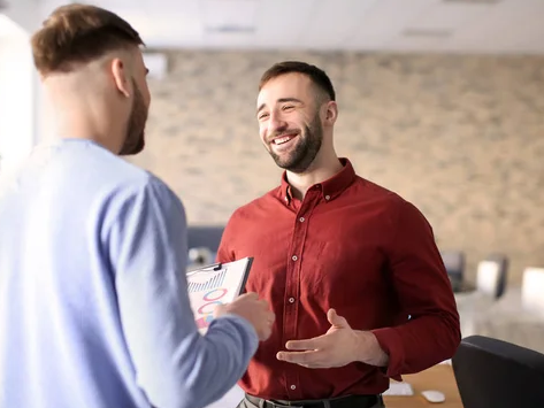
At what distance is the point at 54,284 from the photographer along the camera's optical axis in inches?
40.7

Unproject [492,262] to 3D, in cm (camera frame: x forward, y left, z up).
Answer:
(670, -227, -60)

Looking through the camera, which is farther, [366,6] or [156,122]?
[156,122]

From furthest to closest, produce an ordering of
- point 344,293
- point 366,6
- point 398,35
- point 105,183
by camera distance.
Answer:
1. point 398,35
2. point 366,6
3. point 344,293
4. point 105,183

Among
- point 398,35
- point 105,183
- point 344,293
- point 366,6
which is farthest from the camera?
point 398,35

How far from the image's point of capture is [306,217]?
172cm

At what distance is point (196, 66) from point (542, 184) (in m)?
6.00

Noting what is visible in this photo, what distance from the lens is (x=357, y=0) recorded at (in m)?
7.32

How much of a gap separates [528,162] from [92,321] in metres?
10.8

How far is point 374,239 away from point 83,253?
82 centimetres

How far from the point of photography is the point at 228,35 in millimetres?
9347

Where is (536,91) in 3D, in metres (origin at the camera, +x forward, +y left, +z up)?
(10.74, -4.37, 1.86)

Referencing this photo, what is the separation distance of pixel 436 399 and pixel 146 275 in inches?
60.8

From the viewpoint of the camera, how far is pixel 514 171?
10.8m

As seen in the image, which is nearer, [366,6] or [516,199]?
[366,6]

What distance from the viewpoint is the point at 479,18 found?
817cm

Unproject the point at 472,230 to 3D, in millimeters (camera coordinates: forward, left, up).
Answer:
(10697, -3284, -434)

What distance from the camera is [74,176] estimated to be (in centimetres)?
103

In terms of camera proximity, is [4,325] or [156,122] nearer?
[4,325]

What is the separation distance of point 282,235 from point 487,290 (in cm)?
518

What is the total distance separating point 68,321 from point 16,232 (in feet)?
0.58

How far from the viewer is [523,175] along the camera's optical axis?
10.8m

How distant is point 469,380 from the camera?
6.32ft
